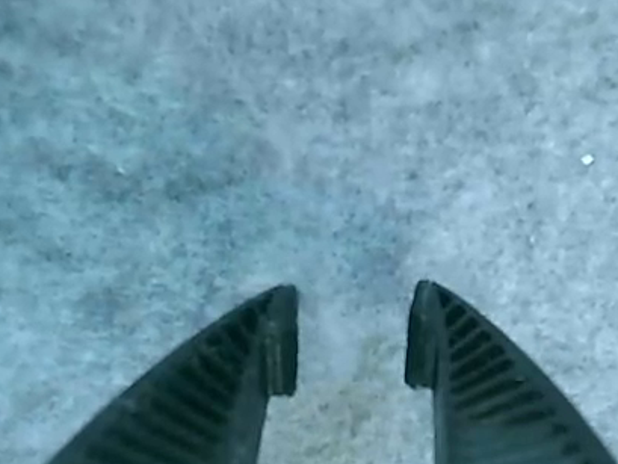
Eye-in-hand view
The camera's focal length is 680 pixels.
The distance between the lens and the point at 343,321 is 12.8 cm.
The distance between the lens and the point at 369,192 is 12.2 cm.
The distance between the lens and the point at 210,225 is 12.2 cm.
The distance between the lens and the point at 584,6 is 11.3 cm.
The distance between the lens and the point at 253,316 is 11.1 cm.
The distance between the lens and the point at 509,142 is 12.0 cm.
